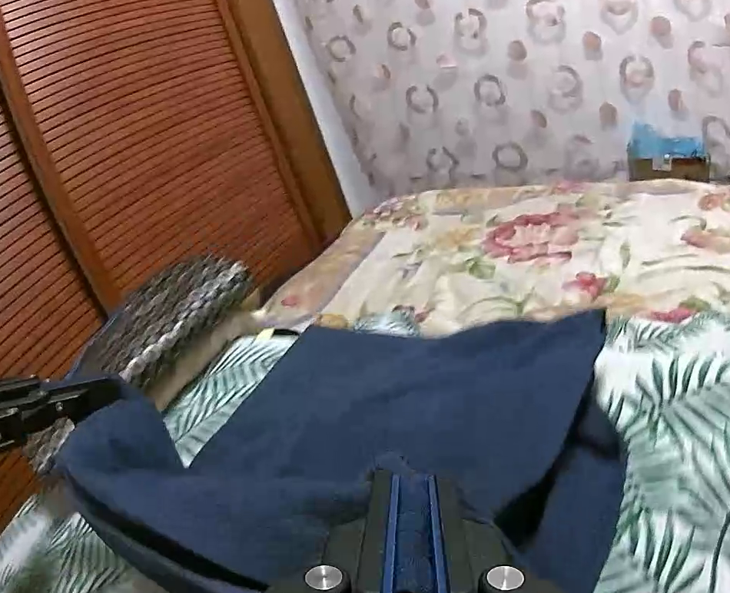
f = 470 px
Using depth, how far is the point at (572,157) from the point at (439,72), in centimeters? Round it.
approx 65cm
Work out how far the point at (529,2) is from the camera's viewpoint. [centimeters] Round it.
Looks like 151cm.
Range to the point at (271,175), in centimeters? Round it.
Looks like 142cm.
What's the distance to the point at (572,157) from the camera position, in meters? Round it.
Maybe 1.75m.
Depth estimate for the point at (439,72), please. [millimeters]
I'd estimate 1839mm.
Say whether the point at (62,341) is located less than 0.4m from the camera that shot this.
No
